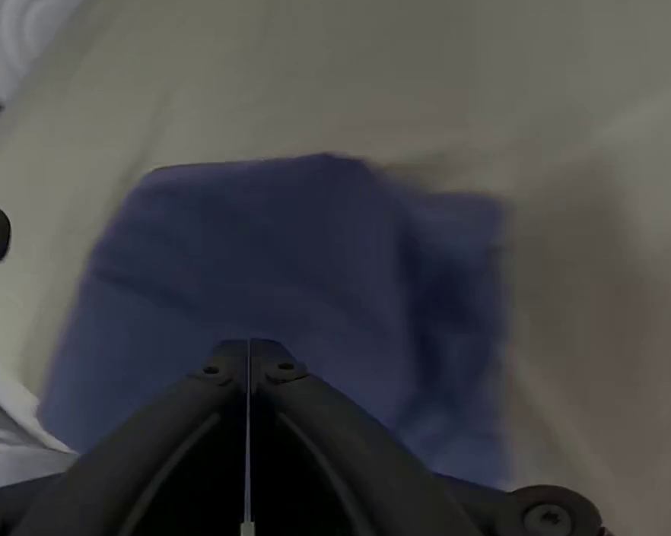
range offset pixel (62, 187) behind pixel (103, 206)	2.2 in
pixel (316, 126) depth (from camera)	10.8 in
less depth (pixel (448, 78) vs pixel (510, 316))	pixel (510, 316)
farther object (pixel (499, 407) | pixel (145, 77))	pixel (145, 77)
